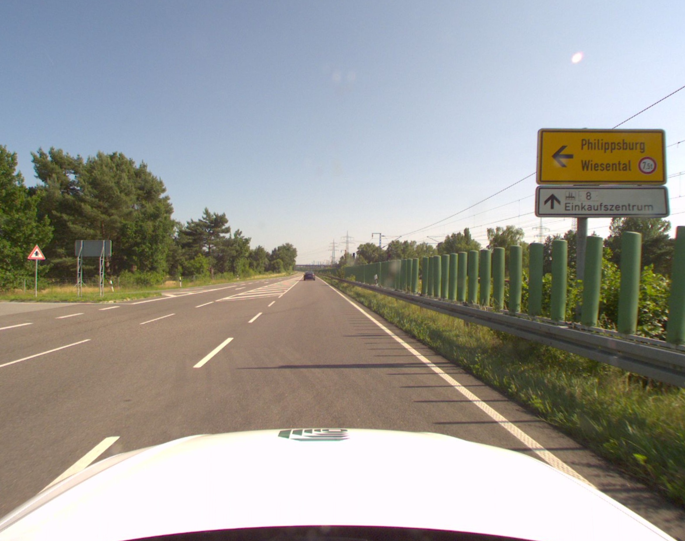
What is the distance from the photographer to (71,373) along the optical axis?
6258mm

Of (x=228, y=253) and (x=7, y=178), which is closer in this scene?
(x=7, y=178)

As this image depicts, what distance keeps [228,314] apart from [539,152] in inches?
450

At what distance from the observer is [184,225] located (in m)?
74.7

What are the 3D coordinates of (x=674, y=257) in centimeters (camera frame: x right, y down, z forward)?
(339, -13, 469)

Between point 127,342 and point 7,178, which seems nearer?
point 127,342

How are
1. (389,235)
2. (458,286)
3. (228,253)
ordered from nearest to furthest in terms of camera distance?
(458,286), (228,253), (389,235)

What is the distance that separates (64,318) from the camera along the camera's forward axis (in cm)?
1424

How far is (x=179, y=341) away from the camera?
912cm

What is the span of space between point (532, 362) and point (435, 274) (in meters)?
6.25

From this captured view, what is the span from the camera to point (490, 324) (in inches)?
319

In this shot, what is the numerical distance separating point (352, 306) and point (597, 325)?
12.7m

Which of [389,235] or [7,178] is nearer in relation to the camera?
[7,178]

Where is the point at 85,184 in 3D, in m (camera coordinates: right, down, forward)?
(-25.38, -8.31, 39.59)

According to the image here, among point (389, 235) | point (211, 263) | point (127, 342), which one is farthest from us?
point (389, 235)

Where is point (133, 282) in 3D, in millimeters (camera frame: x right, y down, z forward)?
(-19955, 1164, 38565)

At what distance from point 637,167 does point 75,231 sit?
4372 cm

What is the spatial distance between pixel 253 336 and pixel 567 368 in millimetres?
6395

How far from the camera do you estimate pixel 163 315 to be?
15116 millimetres

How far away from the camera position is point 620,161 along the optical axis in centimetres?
729

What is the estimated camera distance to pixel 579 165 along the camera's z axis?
728cm

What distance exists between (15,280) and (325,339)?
3113cm

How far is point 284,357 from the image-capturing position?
7484mm
